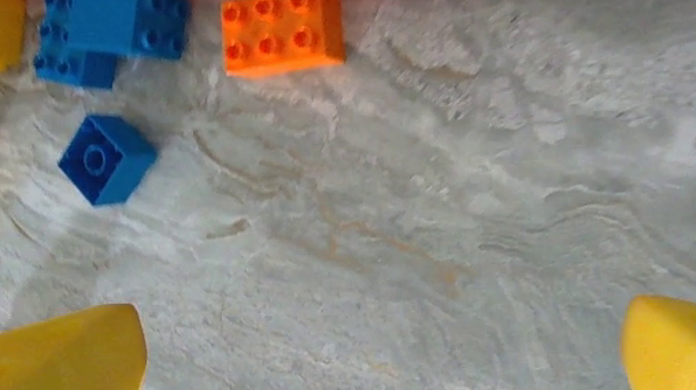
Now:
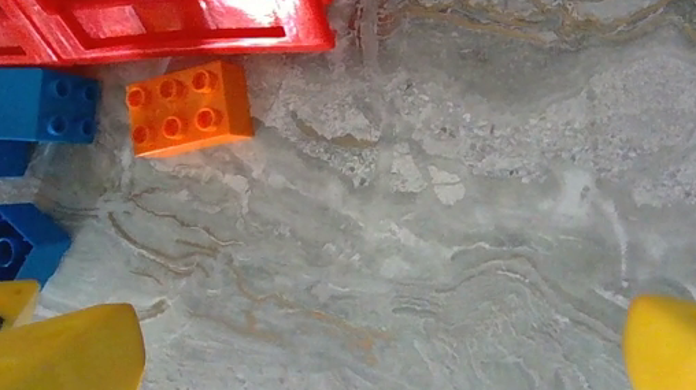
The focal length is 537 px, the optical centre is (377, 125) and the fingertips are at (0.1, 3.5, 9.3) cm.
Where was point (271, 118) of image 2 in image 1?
[365, 44]
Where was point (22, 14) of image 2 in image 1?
out of view
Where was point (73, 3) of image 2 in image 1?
out of view
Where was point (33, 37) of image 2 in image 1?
out of view
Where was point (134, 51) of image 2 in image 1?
out of view
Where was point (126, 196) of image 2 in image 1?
[212, 115]
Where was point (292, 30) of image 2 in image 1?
out of view
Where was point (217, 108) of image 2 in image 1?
[313, 29]
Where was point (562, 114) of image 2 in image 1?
[682, 56]
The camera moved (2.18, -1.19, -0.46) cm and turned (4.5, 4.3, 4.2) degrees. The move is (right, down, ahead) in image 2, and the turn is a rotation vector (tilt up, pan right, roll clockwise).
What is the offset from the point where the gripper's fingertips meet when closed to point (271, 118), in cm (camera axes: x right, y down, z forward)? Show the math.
Match in image 1: (365, 44)
Lens distortion: small
Corrected for the turn = (365, 44) rotated by (-4.5, -4.3, -4.2) degrees = (320, 89)
Parallax in x = 320 - 271 = 49 px
Pixels from centre = 320 - 377 = -57 px
Depth = (focal length * move right - pixels from centre * move ahead) / parallax = (537 * 2.18 - (-57) * (-0.46)) / 49 = (1170.66 - 26.22) / 49 = 1144.44 / 49 = 23.4 cm
Right of the camera = (x - centre x) * depth / focal length = (271 - 377) * 23.4 / 537 = -4.6 cm
Down from the camera = (y - centre y) * depth / focal length = (118 - 125) * 23.4 / 537 = -0.3 cm
From the fingertips = (right, down, depth) - fingertips = (-4.6, -0.3, 23.4) - (0.1, 3.5, 9.3) = (-4.7, -3.8, 14.1) cm
If I closed now, would that point be between the fingertips? no
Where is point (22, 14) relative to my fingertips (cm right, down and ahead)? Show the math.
Match in image 1: out of view, so can't triangulate
Depth ~ 20.8 cm
Right of the camera ~ -13.9 cm
Down from the camera ~ -4.4 cm
From the fingertips = (right, down, depth) - fingertips = (-13.9, -4.4, 20.8) - (0.1, 3.5, 9.3) = (-14.0, -7.9, 11.5) cm
If I closed now, would that point be between the fingertips? no
